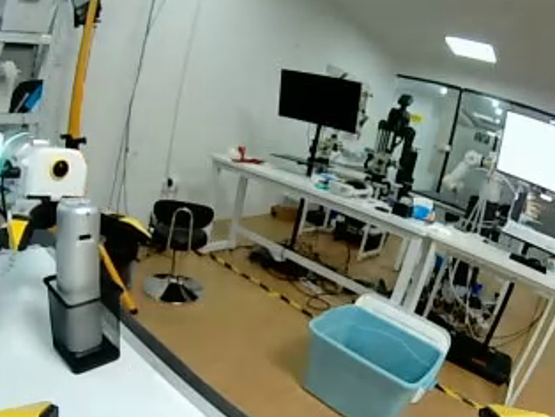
[request] Can you estimate how far point (195, 2) is from point (53, 122)?
(A) 0.68 m (B) 3.21 m (C) 0.31 m (D) 1.48 m
[reply] D
[request] what is distance between point (209, 306) and point (550, 350)
(A) 1.21 m (B) 2.61 m
[reply] B
[request] Find the depth of point (53, 122).
(A) 9.78 m (B) 4.51 m (C) 2.08 m (D) 0.96 m
[reply] C
[request] Compute the depth of point (209, 306) in camera coordinates.
(A) 4.38 m (B) 2.09 m
[reply] B
[request] What's the distance from my viewpoint to point (214, 276)?
(A) 2.47 m (B) 1.28 m
[reply] A
